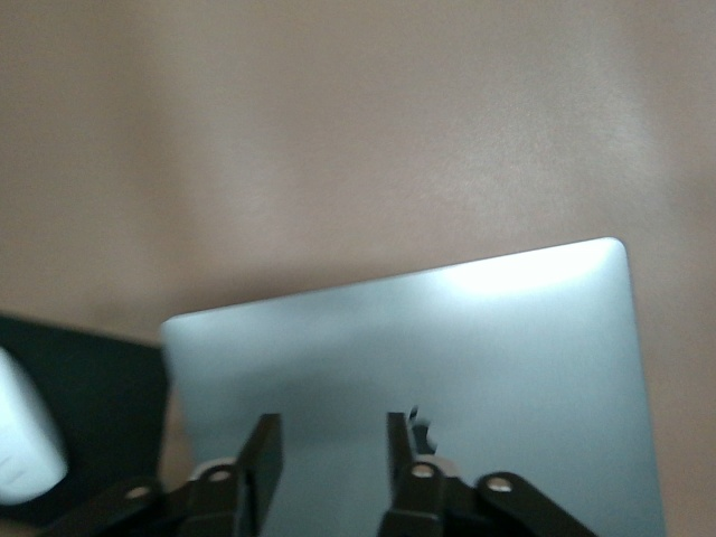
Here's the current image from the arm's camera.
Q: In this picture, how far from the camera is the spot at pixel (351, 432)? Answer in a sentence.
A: In camera coordinates, the spot at pixel (351, 432) has a depth of 289 mm.
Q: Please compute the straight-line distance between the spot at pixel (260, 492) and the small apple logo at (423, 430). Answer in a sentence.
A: From the spot at pixel (260, 492) to the small apple logo at (423, 430) it is 174 mm.
